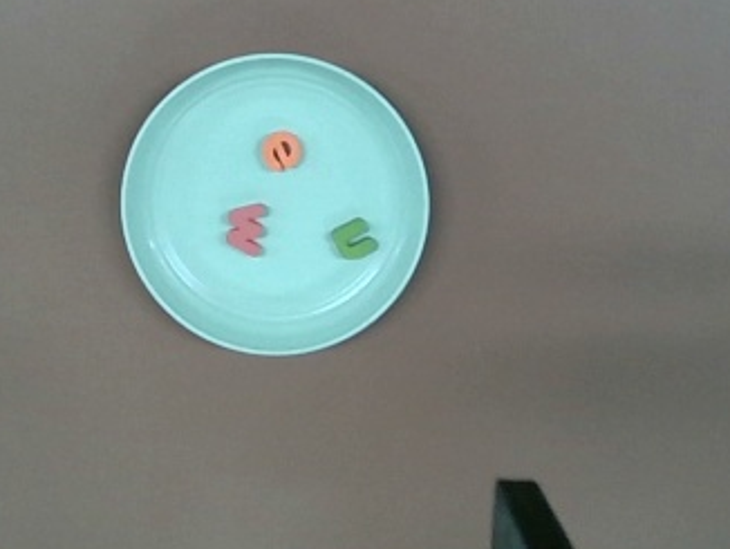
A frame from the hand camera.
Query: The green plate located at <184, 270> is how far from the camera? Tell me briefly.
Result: Depth: 58.0 centimeters.
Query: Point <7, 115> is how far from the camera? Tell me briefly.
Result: Depth: 55.3 centimeters.
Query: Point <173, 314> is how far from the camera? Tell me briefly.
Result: Depth: 57.5 centimeters.
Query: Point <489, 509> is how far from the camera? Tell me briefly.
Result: Depth: 64.4 centimeters.
